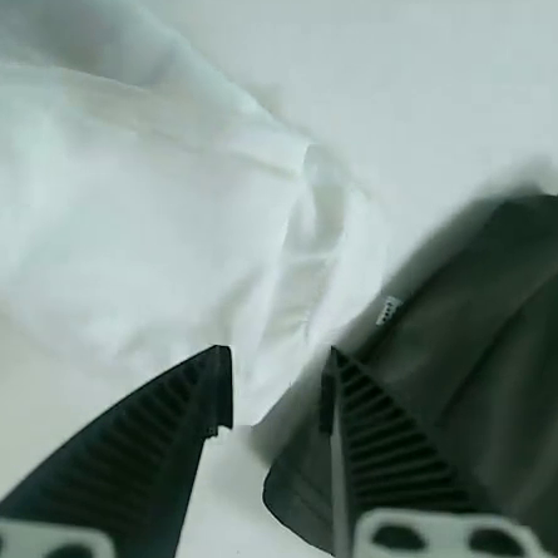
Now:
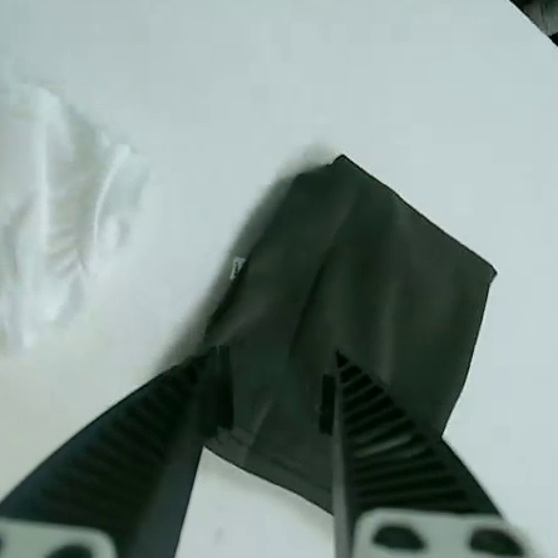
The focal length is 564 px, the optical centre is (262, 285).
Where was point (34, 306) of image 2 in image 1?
[135, 315]
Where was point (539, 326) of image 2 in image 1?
out of view
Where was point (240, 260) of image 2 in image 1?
[394, 301]
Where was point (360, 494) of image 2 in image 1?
on the gripper
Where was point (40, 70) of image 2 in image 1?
[195, 9]
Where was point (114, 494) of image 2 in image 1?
on the gripper
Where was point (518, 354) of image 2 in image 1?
out of view
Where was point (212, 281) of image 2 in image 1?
[352, 318]
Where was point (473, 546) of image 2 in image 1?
on the gripper
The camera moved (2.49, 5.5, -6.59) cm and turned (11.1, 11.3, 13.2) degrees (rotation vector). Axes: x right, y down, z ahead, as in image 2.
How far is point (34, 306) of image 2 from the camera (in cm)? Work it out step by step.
Match in image 1: (135, 315)
Lens distortion: small
Without the rotation = (135, 315) rotated by (-11.1, -11.3, -13.2) degrees = (30, 478)
Parallax in y = 478 - 306 = 172 px
Pixels from centre = 478 - 285 = 193 px
Depth = (focal length * move down - pixels from centre * move ahead) / parallax = (564 * 5.5 - 193 * (-6.59)) / 172 = (3102 - (-1271.87)) / 172 = 4373.87 / 172 = 25.4 cm
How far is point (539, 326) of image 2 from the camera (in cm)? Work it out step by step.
Match in image 1: out of view, so can't triangulate
Estimated depth ~ 38.1 cm
